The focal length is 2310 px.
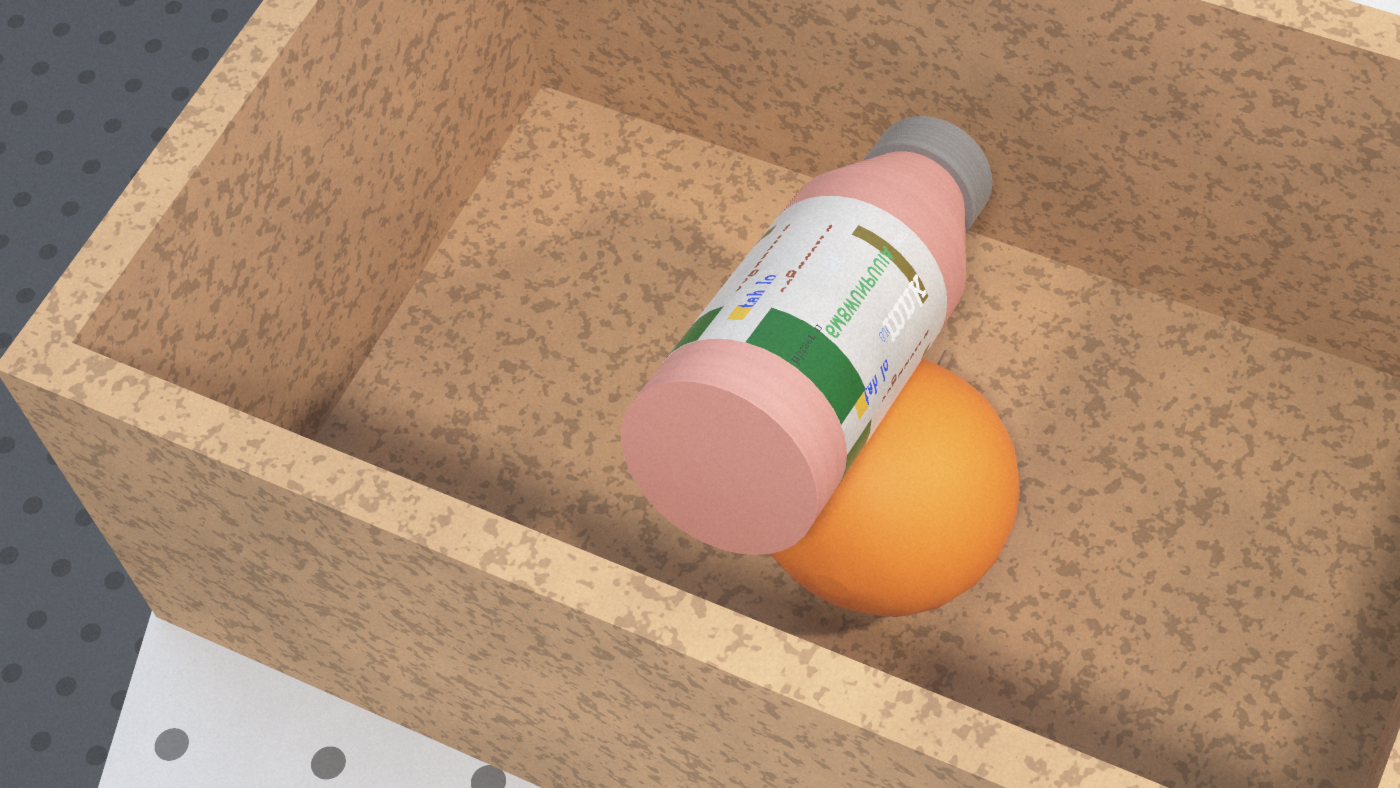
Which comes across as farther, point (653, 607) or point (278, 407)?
point (278, 407)

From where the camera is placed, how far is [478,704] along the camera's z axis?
0.523 m

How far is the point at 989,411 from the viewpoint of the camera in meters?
0.537

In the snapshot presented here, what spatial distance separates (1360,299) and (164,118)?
4.686ft

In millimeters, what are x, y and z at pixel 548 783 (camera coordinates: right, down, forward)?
(-36, 93, 549)

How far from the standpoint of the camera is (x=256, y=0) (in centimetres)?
191.3

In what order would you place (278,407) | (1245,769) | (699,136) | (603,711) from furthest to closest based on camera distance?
(699,136) > (278,407) > (1245,769) > (603,711)

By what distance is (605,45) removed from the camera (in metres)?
0.632

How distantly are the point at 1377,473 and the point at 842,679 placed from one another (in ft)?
0.673

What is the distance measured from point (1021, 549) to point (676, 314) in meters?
0.114

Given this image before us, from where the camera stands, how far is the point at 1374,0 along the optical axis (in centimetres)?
65.9

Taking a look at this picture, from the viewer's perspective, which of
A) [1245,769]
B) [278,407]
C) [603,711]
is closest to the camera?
[603,711]

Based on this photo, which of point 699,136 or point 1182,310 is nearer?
point 1182,310

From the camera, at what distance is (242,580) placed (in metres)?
0.528

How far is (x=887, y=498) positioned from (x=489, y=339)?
0.147 m

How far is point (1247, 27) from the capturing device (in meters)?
0.510

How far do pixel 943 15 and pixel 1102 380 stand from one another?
107mm

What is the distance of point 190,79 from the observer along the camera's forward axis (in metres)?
1.874

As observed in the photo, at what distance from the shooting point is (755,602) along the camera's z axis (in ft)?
1.878

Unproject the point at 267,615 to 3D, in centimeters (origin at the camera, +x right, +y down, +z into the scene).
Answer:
(-10.1, 5.2, 54.2)

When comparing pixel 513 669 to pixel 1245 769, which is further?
pixel 1245 769

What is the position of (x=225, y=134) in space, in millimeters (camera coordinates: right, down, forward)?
(-106, -58, 515)

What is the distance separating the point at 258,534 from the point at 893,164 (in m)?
0.164
